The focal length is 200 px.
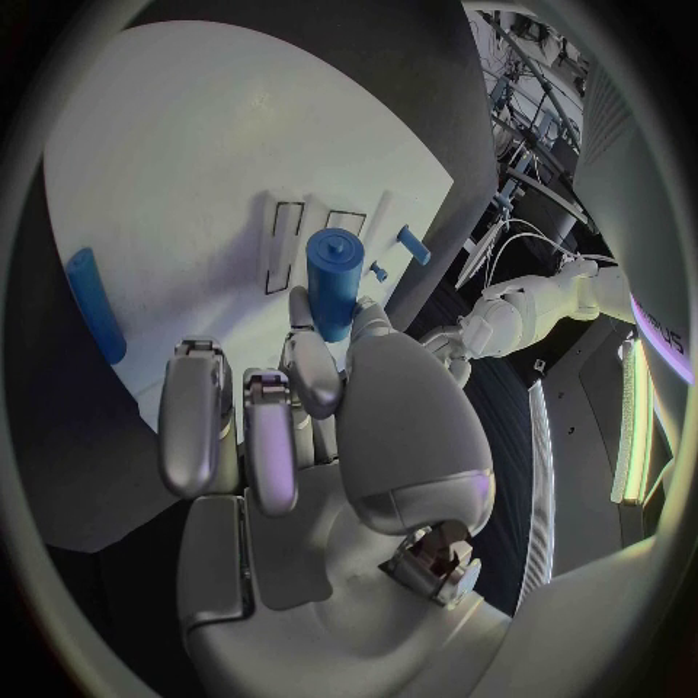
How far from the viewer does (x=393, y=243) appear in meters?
0.226

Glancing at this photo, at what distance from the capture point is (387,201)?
167mm

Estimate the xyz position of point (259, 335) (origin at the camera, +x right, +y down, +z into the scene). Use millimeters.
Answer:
(-77, -10, 169)

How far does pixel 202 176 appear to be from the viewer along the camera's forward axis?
0.205 ft

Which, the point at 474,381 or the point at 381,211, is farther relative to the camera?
the point at 474,381

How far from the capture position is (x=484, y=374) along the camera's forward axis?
1650 millimetres

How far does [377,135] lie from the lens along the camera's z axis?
0.360ft

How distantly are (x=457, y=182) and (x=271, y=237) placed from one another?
1.042 ft

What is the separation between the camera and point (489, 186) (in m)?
0.384

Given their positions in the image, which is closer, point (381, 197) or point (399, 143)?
point (399, 143)

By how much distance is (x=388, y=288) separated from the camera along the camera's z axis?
334 millimetres

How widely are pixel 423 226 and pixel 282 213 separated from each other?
0.236m

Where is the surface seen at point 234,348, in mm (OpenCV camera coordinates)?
(-93, 0, 154)

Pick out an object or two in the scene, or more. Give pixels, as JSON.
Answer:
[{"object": "short blue cylindrical peg", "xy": [333, 285]}]

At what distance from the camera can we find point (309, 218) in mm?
121

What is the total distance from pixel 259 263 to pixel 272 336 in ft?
0.248

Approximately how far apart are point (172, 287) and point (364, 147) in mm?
143

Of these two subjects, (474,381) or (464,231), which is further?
(474,381)
